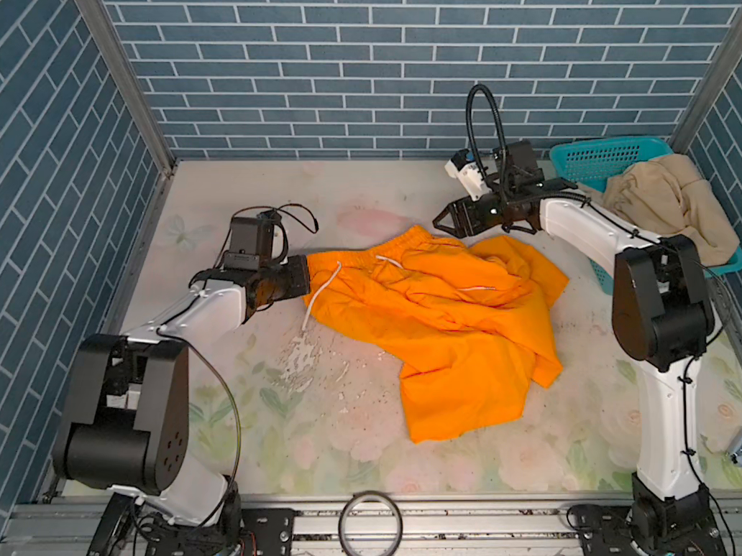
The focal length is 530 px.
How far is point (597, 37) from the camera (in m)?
1.033
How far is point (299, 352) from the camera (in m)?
0.939
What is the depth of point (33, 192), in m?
0.821
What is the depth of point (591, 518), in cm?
76.1
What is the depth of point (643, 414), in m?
0.647
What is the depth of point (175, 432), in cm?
45.7
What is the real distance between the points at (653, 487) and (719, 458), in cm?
25.9
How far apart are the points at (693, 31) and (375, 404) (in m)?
0.921
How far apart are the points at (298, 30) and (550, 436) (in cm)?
85.5
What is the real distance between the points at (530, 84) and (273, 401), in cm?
79.8
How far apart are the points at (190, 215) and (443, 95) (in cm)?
60.6
